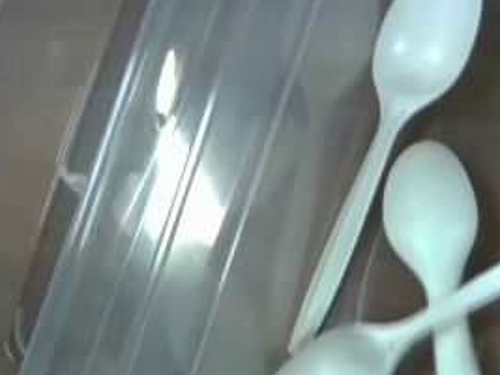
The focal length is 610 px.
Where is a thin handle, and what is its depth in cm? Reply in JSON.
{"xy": [351, 222], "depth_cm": 24.6}
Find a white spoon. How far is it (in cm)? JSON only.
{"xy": [433, 17], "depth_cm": 23.1}
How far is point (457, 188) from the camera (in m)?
0.224
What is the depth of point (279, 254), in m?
0.263
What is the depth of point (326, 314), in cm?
24.8
